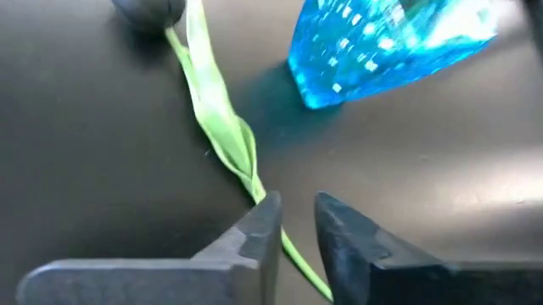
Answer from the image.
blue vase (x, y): (383, 47)
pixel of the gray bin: not in view
